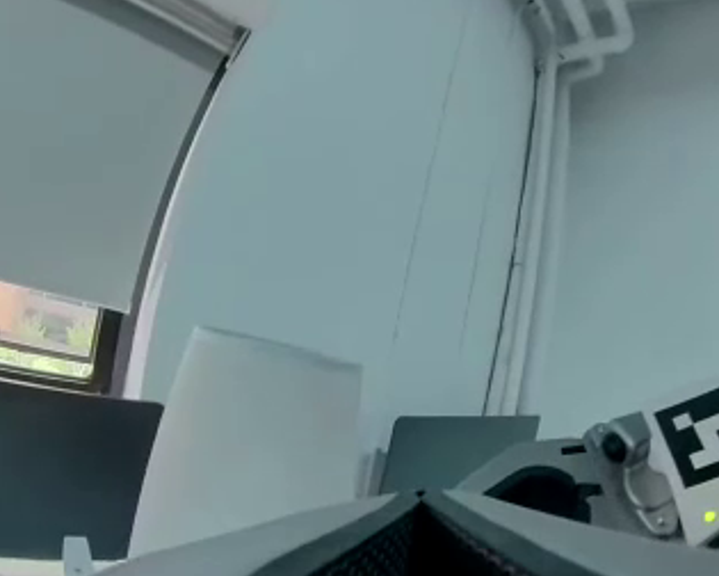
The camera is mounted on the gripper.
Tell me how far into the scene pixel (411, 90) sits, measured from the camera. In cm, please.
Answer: 88.0 cm
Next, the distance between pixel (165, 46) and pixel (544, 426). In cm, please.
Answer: 158.1 cm
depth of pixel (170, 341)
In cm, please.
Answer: 53.6 cm
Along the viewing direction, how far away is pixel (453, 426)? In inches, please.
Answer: 31.6 in
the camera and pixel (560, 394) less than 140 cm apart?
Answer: yes
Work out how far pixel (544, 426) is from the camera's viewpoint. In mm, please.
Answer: 1102 mm
